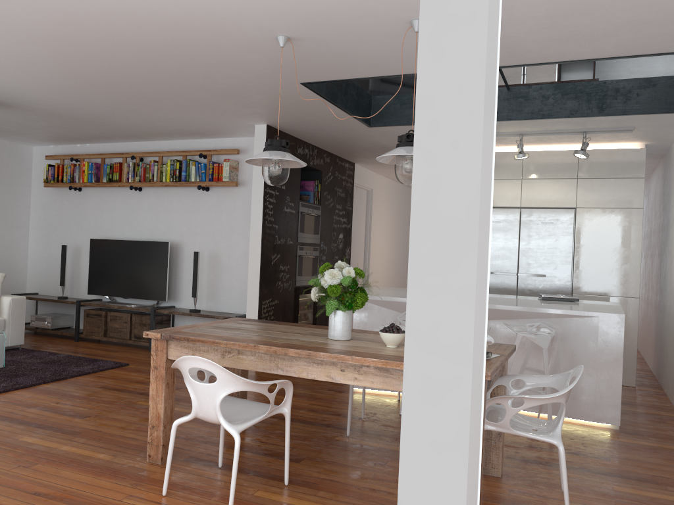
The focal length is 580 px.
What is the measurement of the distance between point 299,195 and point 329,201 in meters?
0.85

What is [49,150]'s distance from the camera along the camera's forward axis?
7893 millimetres

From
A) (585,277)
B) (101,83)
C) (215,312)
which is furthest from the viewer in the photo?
(215,312)

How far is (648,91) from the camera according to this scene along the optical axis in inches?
191

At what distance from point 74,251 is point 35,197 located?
103cm

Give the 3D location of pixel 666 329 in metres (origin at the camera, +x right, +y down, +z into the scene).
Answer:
(3.31, 0.77, 5.87)

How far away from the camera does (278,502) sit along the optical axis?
282cm

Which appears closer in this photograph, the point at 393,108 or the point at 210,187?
the point at 393,108

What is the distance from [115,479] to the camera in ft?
9.90

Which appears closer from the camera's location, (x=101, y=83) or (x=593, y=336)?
(x=593, y=336)

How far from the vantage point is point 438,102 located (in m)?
0.74

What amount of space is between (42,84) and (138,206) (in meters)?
2.58

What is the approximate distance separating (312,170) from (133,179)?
2.18 metres

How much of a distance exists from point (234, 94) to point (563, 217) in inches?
145

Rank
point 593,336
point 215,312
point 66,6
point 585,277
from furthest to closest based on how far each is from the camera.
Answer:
point 215,312 > point 585,277 > point 593,336 > point 66,6

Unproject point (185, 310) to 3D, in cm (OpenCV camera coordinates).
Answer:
(-177, 67, 679)

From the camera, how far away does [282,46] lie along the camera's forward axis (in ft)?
11.5

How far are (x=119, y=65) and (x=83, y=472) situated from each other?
277 cm

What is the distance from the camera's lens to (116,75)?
14.6ft

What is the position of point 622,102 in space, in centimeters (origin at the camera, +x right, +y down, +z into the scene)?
(242, -126, 493)

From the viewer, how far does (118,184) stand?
721 cm

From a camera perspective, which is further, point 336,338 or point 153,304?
point 153,304

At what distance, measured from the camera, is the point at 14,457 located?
3.25 meters
